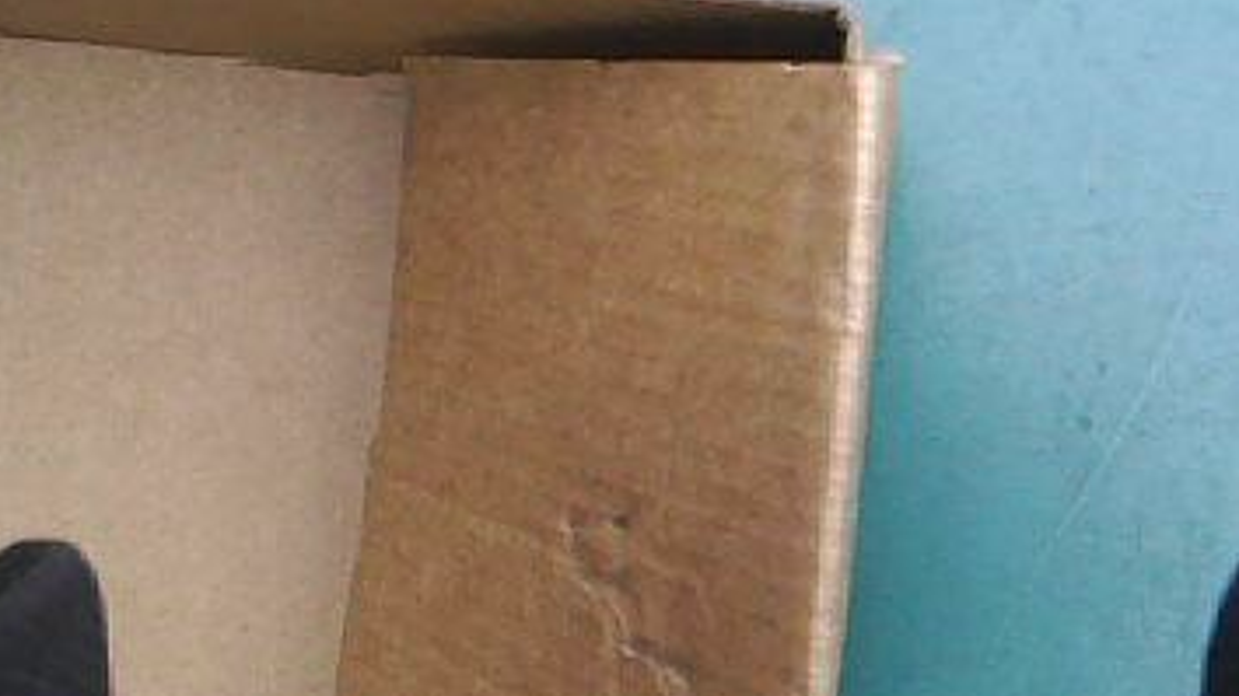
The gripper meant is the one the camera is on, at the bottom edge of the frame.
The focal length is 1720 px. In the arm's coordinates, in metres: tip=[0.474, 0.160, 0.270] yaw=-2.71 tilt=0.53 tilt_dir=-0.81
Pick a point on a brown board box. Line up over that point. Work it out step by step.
Brown board box: pixel (365, 320)
Spot straight below the gripper: (764, 597)
Error right in the picture ≈ -0.084 m
Error up in the picture ≈ 0.038 m
Picture right, in the arm's axes = (cos(yaw), sin(yaw)) = (cos(-2.71), sin(-2.71)) = (-0.908, -0.418)
Picture up, in the arm's axes = (-sin(yaw), cos(yaw)) = (0.418, -0.908)
Move = error right * picture right + error up * picture up = -0.084 * (-0.908, -0.418) + 0.038 * (0.418, -0.908) = (0.092, 0.001) m
Goal = tip + move = (0.474, 0.160) + (0.092, 0.001) = (0.566, 0.161) m
Length of the move = sqrt(0.092^2 + 0.001^2) = 0.092 m
Lined up to begin with (within 0.02 m)? 0.092 >= 0.02, so no
